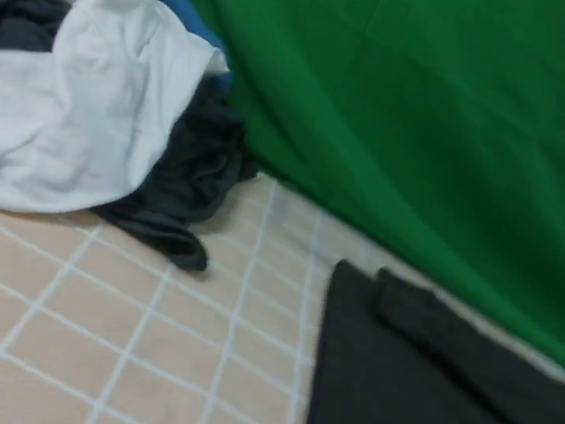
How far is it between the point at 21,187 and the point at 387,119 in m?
0.32

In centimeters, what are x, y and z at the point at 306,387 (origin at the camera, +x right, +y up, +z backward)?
(1.4, -10.4, -41.9)

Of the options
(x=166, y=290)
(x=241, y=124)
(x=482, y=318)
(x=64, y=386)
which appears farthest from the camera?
(x=482, y=318)

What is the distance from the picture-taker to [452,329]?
575 millimetres

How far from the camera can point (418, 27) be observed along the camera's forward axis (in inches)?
22.63

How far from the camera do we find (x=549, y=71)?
0.57m

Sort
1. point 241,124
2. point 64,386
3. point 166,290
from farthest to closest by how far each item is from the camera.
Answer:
point 241,124
point 166,290
point 64,386

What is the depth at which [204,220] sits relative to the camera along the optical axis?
504mm

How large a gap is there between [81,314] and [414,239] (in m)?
0.36

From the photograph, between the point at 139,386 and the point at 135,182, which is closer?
the point at 139,386

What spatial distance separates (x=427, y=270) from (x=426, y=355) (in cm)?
13.9

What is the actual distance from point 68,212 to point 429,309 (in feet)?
0.96

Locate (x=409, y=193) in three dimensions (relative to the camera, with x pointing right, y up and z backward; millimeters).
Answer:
(114, 17, -639)

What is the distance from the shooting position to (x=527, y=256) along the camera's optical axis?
0.64 m

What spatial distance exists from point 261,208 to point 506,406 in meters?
0.25

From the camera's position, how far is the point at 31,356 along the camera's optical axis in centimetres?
32.4

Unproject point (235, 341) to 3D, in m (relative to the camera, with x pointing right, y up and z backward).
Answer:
(-0.027, -0.075, -0.417)

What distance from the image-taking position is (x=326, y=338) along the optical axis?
47.1 centimetres

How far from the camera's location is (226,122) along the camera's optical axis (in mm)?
531

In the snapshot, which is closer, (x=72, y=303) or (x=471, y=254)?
(x=72, y=303)

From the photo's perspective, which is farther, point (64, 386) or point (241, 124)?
point (241, 124)

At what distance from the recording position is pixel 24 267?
369 mm

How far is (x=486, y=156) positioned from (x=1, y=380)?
437mm
